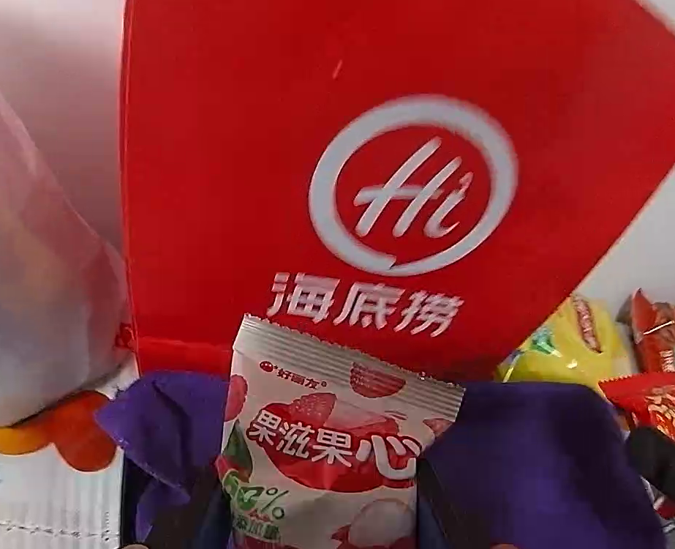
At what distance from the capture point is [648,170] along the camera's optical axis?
16.7 cm

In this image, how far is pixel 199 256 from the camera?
0.182 metres

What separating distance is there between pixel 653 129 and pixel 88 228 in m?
0.279

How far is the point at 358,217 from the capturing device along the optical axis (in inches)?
7.11

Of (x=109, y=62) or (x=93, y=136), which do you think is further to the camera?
(x=93, y=136)

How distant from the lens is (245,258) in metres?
0.187

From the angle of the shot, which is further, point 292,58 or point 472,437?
point 472,437

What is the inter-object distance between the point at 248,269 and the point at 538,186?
0.425ft

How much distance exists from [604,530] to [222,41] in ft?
1.163

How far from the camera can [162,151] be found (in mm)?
145

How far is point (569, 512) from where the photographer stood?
9.90 inches

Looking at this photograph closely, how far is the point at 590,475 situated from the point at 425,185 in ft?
0.838

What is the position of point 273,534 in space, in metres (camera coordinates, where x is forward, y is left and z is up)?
(0.088, 0.014, -0.058)

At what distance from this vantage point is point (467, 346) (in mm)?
248

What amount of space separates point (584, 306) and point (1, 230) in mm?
427

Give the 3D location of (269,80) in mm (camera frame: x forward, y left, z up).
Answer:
(135, 21, 63)

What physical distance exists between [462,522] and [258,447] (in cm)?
4.9

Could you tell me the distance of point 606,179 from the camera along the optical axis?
172mm

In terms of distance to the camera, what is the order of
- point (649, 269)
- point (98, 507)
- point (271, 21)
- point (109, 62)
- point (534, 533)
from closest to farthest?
1. point (271, 21)
2. point (98, 507)
3. point (109, 62)
4. point (534, 533)
5. point (649, 269)

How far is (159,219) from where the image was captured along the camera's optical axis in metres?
0.165

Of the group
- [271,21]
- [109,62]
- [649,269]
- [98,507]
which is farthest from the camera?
[649,269]

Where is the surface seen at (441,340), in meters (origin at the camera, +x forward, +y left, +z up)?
(0.241, -0.057, -0.035)

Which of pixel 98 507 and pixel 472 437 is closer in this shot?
pixel 98 507
